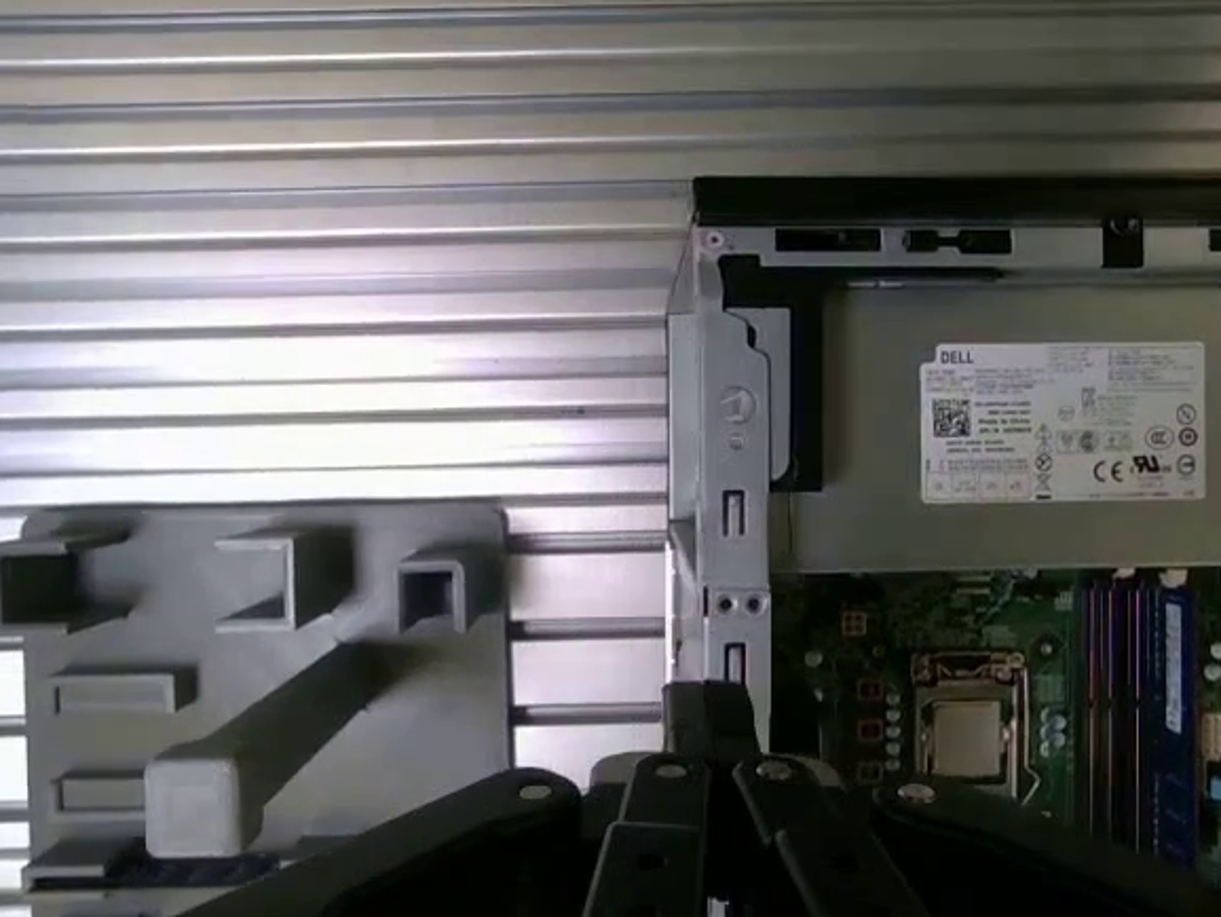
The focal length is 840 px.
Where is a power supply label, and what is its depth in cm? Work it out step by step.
Location: (1061, 421)
Opposite edges: (922, 425), (1205, 421)
Span in the image = √((1205 - 922)² + (425 - 421)²) = 283 px
Physical span ≈ 7.8 cm
Depth = focal length × physical span / span in the image = 840 × 7.8 / 283 = 23.2 cm
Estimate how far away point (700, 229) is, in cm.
21.1
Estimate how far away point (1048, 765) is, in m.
0.370
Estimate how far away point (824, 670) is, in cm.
36.7
